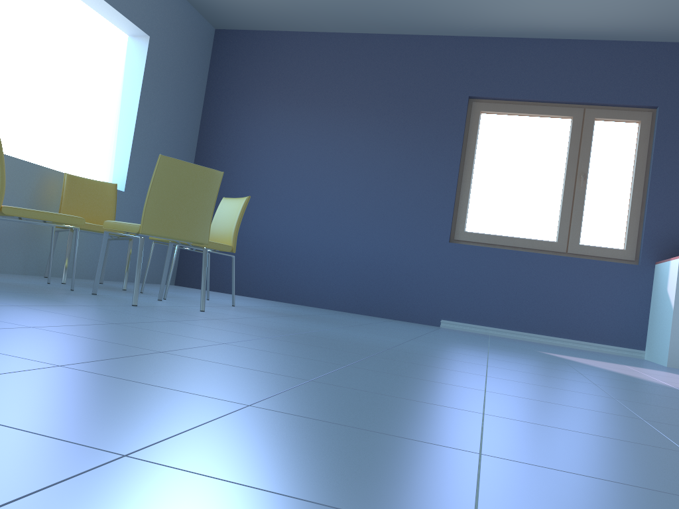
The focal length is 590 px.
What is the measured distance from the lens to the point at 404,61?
517cm

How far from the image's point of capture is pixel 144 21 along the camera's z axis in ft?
15.2

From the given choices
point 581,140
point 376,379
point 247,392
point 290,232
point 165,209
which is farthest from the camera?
point 290,232

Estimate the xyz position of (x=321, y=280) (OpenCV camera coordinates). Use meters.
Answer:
(-0.16, 0.23, 5.19)

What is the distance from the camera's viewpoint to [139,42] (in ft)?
15.5

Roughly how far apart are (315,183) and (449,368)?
11.4 feet

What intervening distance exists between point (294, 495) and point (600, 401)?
1.36 meters

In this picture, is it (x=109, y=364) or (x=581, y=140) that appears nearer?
(x=109, y=364)

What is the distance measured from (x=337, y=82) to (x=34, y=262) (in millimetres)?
2942

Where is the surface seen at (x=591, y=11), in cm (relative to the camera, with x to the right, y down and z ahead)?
(187, -180, 436)

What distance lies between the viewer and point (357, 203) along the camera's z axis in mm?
5170

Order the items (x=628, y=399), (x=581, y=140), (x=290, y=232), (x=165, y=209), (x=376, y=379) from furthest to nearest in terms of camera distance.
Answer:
(x=290, y=232) → (x=581, y=140) → (x=165, y=209) → (x=628, y=399) → (x=376, y=379)

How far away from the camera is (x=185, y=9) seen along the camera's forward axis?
16.9ft

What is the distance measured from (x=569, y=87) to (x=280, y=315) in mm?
3133

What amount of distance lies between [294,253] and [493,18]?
2552 millimetres

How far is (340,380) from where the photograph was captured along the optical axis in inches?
55.4

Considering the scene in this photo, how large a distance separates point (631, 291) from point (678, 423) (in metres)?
3.35

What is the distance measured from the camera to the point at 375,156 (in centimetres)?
517

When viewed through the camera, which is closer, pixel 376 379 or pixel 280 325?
pixel 376 379

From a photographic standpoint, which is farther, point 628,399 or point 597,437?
point 628,399

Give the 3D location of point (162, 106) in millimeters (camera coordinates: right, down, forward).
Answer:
(-1506, -1258, 4991)

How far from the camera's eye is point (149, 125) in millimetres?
4854

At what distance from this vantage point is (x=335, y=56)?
5.34m
